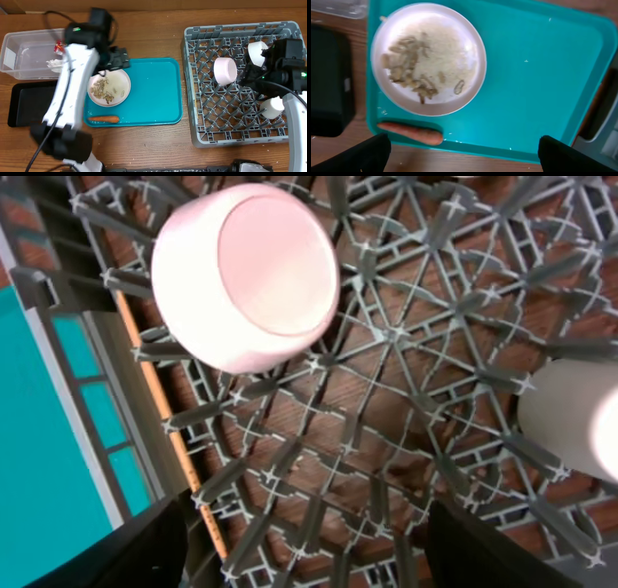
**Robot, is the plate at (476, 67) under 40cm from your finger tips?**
yes

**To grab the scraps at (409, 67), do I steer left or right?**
left

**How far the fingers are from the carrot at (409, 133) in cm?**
about 23.2cm

